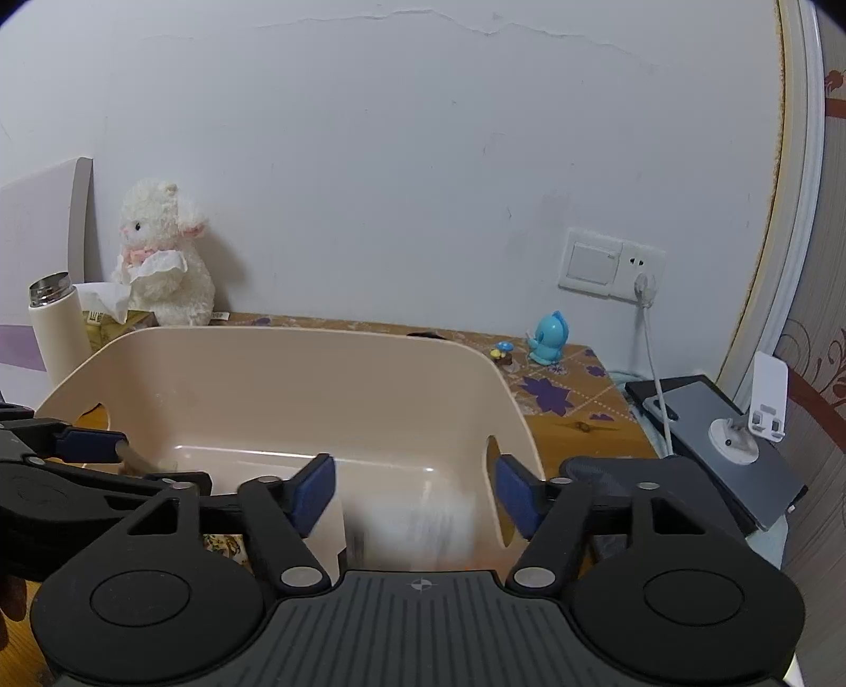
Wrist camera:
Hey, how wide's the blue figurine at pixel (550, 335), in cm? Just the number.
4.4
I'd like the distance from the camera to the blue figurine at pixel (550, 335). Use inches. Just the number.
19.7
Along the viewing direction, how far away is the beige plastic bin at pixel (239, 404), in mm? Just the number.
303
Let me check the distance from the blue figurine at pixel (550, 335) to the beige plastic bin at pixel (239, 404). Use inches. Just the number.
15.2
